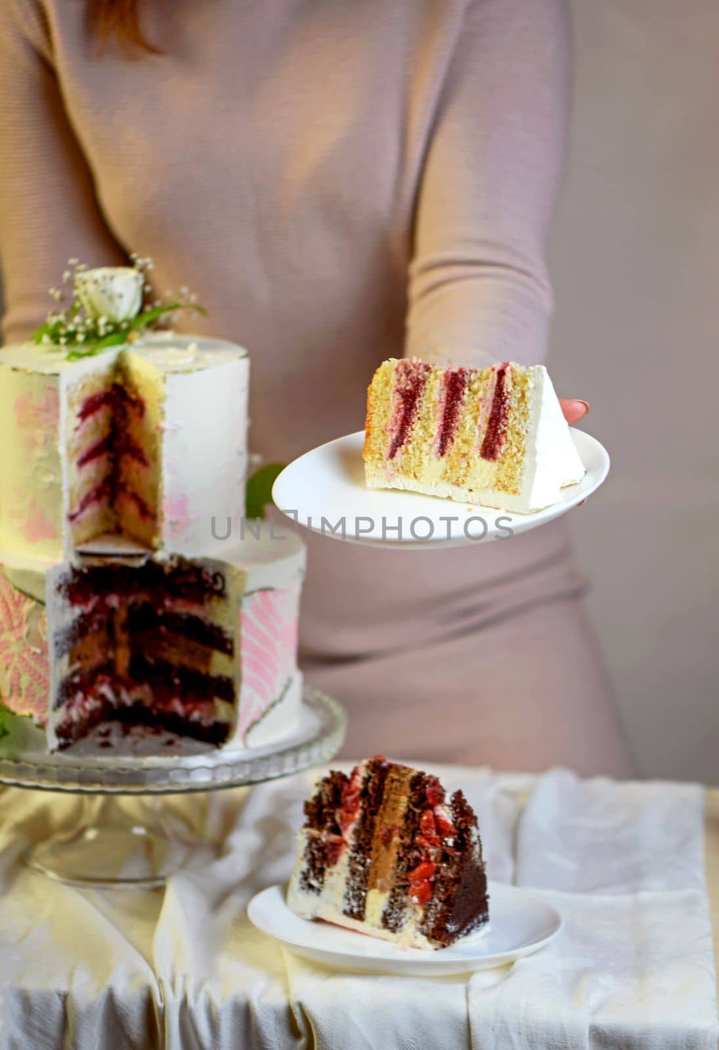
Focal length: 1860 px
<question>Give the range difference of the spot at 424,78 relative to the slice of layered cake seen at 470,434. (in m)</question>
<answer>0.22m</answer>
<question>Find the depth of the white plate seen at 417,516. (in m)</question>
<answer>1.00m</answer>
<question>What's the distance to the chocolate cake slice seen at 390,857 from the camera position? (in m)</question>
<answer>1.08m</answer>
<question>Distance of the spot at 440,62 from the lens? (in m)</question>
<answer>1.26m</answer>
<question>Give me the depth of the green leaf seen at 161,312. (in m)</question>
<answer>1.19m</answer>
